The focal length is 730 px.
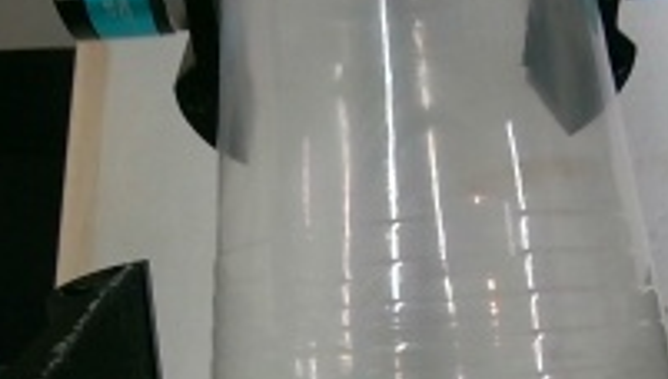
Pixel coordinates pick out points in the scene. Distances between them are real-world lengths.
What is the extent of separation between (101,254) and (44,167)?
181 mm

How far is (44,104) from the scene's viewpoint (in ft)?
1.48

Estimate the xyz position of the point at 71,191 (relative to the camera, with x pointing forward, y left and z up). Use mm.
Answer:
(247, 88, -1)

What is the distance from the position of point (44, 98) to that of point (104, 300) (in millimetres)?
405

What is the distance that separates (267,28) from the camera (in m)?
0.10

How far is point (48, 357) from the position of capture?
72 millimetres

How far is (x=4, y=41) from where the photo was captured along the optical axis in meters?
1.00

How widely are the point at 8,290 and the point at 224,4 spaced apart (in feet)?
0.99

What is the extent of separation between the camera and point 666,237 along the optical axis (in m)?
0.23

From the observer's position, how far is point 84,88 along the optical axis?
262mm

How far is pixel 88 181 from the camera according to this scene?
0.812ft

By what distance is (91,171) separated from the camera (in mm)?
249

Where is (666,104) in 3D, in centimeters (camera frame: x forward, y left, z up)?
(24.5, -11.3, 2.8)

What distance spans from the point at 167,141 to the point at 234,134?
15.5cm

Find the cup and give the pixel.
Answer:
(433, 370)
